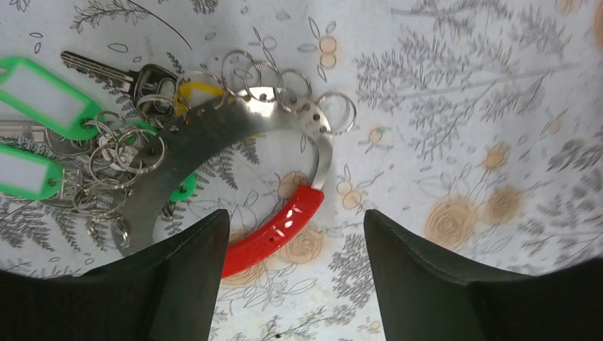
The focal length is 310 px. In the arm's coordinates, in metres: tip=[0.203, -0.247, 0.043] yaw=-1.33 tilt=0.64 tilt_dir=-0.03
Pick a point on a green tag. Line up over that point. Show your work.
Green tag: pixel (36, 92)
Spot straight below the gripper: (287, 191)
Gap right in the picture ≈ -0.120 m
Gap up in the picture ≈ 0.057 m
Picture right, in the arm's axes = (cos(yaw), sin(yaw)) = (cos(-1.33), sin(-1.33)) = (0.238, -0.971)
Picture up, in the arm's axes = (-sin(yaw), cos(yaw)) = (0.971, 0.238)
Move = gap right × picture right + gap up × picture up = -0.120 × (0.238, -0.971) + 0.057 × (0.971, 0.238) = (0.027, 0.130) m
New position = tip + move = (0.203, -0.247) + (0.027, 0.130) = (0.230, -0.117) m
Length of the move = √(0.027² + 0.130²) = 0.133 m
Lined up before moving (within 0.02 m)? 0.133 ≥ 0.02, so no
